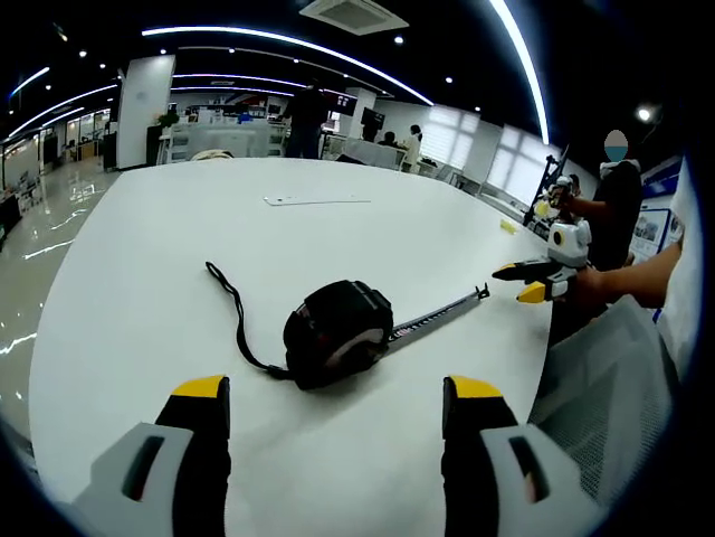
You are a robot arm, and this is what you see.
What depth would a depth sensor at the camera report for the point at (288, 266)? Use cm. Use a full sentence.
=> The point at (288, 266) lies at roughly 31.1 centimetres from the camera.
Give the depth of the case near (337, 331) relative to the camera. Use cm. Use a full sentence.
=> The z-distance from the camera to the case near (337, 331) is 14.7 centimetres.
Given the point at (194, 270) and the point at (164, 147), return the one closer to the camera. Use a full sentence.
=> In this photo, of the point at (194, 270) and the point at (164, 147), the one closer to the camera is the point at (194, 270).
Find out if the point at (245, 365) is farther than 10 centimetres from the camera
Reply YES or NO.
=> YES
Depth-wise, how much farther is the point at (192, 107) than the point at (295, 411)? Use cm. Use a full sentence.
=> The depth gap between the point at (295, 411) and the farther point at (192, 107) is 382.5 centimetres.
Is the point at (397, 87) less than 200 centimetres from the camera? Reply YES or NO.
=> NO
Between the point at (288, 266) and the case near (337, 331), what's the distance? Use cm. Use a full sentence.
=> The case near (337, 331) lies at a distance from the point at (288, 266) of about 18.5 centimetres.
